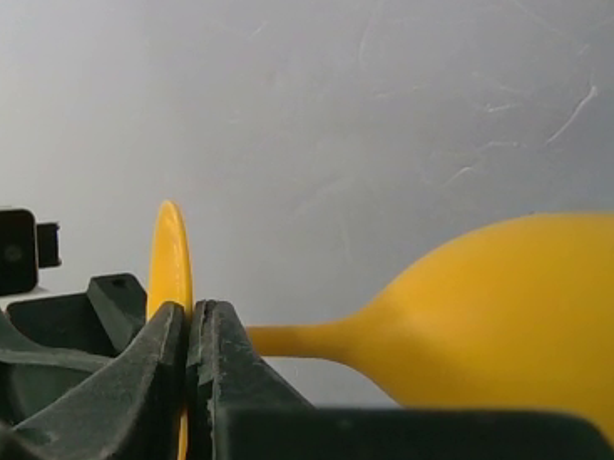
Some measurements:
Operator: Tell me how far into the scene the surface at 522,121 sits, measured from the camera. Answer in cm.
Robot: 59.6 cm
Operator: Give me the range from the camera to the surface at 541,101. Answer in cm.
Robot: 58.9 cm
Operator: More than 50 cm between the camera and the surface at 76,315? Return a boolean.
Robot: false
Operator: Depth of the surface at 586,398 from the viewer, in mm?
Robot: 174 mm
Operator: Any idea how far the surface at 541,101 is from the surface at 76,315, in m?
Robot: 0.458 m
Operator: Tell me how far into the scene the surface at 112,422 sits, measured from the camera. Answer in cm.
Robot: 7.5 cm
